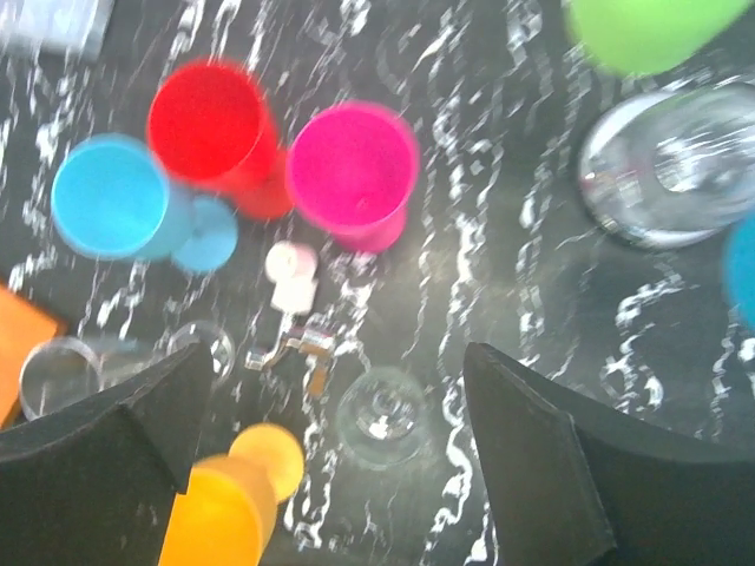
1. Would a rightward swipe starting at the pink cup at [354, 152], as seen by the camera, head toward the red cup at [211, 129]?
No
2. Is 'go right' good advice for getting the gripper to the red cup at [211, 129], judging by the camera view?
No
